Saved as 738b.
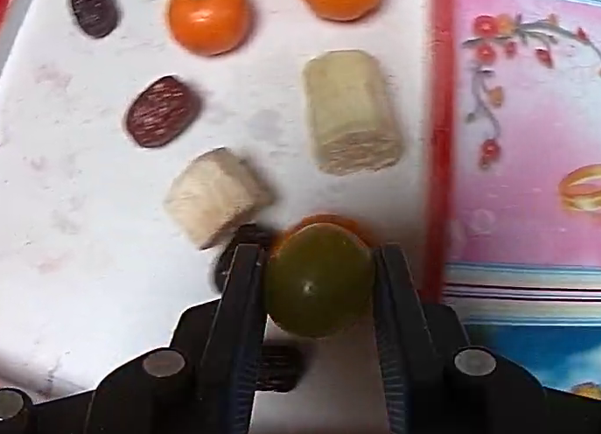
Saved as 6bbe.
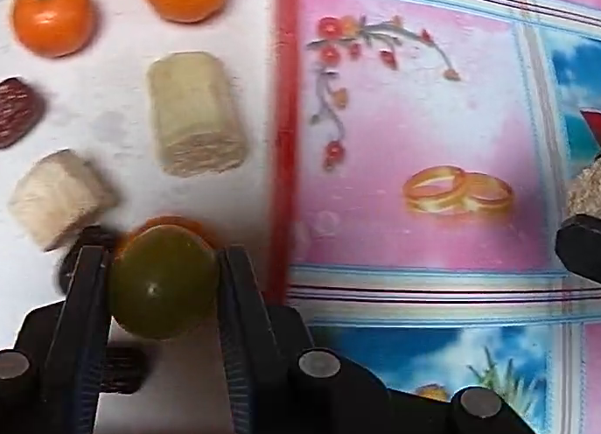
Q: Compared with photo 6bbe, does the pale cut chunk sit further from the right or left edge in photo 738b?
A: left
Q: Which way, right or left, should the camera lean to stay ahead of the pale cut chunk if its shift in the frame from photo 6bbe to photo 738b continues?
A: right
